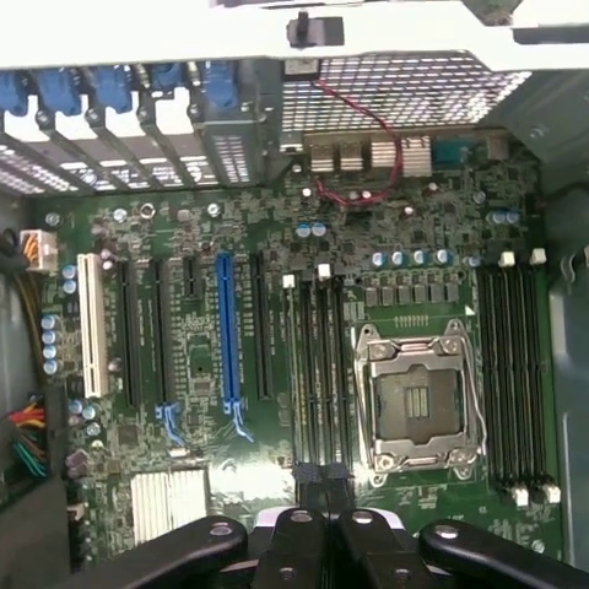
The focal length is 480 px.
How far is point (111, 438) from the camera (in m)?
0.305
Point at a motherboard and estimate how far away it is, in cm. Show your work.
Location: (255, 342)
Edges: (57, 384), (548, 353)
Apparent size = sqrt((548 - 57)**2 + (384 - 353)**2) = 492 px
Real size ~ 31.9 cm
Depth = focal length * real size / apparent size = 480 * 31.9 / 492 = 31.1 cm
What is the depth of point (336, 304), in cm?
31.0
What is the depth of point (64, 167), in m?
0.249
